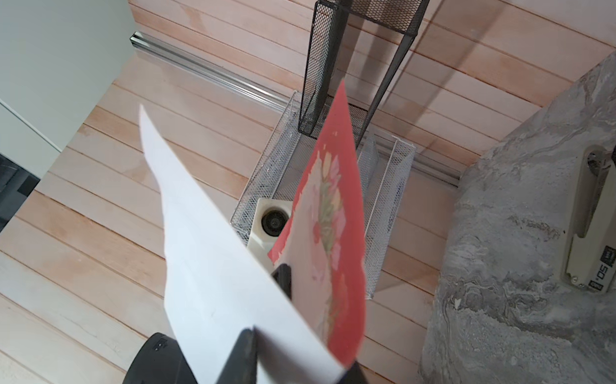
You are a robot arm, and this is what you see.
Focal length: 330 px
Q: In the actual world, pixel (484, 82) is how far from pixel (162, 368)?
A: 24.6 in
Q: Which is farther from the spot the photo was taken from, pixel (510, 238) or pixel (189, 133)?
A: pixel (189, 133)
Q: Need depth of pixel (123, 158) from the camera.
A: 32.3 in
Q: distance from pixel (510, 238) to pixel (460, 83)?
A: 10.7 in
